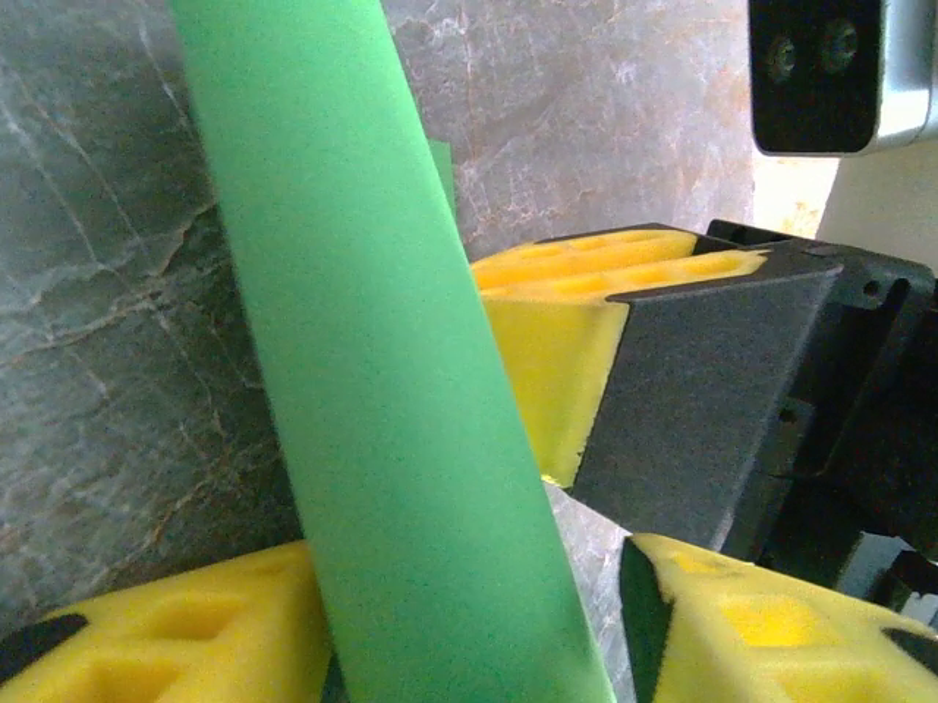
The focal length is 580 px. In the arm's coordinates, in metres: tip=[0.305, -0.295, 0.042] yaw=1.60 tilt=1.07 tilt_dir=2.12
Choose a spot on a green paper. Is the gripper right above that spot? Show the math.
Green paper: at (450, 599)
Where the gripper would land: (334, 535)
Gap right in the image ≈ -0.026 m (measured parallel to the ground, though from here the point appears right of the landing spot)
Gap up in the image ≈ 0.008 m (measured parallel to the ground, though from here the point appears below the landing spot)
Image right, in the arm's axes = (cos(yaw), sin(yaw)) = (cos(1.60), sin(1.60)) = (-0.029, 1.000)
Image up, in the arm's axes = (-sin(yaw), cos(yaw)) = (-1.000, -0.029)
Move = gap right × image right + gap up × image up = -0.026 × (-0.029, 1.000) + 0.008 × (-1.000, -0.029) = (-0.007, -0.026) m
New position = tip + move = (0.305, -0.295) + (-0.007, -0.026) = (0.298, -0.321) m
Distance to move = √((-0.007)² + (-0.026)²) = 0.027 m
Lined up (within 0.02 m)? 0.027 ≥ 0.02, so no
